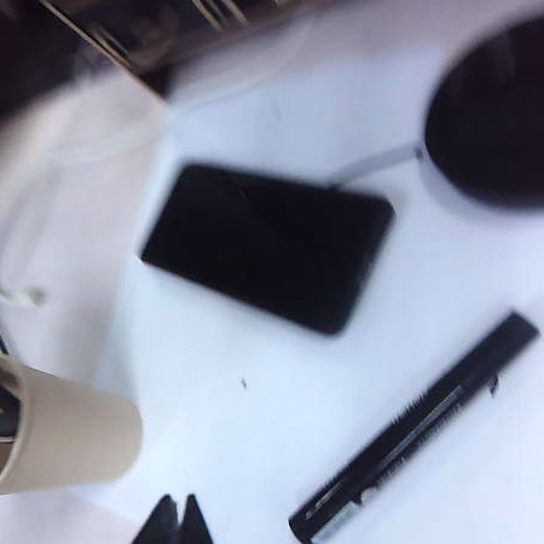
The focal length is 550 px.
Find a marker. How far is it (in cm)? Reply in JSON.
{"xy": [415, 428], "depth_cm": 23.7}
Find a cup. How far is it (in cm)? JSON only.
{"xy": [40, 441], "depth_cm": 27.8}
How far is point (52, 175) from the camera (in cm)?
51.3
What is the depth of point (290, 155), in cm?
34.7
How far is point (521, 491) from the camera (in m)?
0.218
